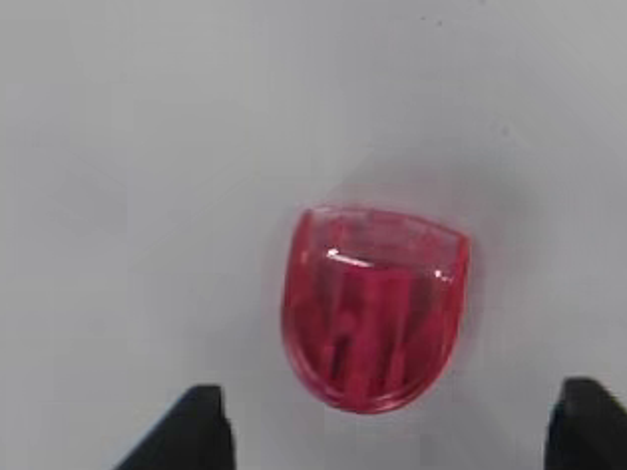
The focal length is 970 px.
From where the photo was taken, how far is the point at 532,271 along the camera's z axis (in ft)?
0.683

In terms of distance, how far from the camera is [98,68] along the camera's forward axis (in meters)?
0.214

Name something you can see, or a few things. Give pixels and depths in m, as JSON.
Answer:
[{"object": "red pencil sharpener", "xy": [373, 309], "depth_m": 0.198}]

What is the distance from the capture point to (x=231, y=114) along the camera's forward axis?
21.1cm

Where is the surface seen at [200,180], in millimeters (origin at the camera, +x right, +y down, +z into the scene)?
(-25, -12, 215)

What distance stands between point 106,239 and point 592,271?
10.6 centimetres

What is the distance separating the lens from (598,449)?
0.315ft

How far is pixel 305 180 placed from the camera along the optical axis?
211 mm

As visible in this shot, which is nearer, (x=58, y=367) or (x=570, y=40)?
(x=570, y=40)

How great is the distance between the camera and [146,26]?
210mm

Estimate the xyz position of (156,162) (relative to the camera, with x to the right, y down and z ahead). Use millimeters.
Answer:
(-34, -16, 216)

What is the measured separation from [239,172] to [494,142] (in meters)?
0.055

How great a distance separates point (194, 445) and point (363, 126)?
118mm

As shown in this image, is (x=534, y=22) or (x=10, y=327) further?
(x=10, y=327)

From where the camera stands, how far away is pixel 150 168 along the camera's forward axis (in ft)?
0.709

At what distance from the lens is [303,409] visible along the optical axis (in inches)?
8.72

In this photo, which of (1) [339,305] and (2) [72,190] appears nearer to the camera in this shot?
(1) [339,305]

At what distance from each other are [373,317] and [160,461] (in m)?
0.104
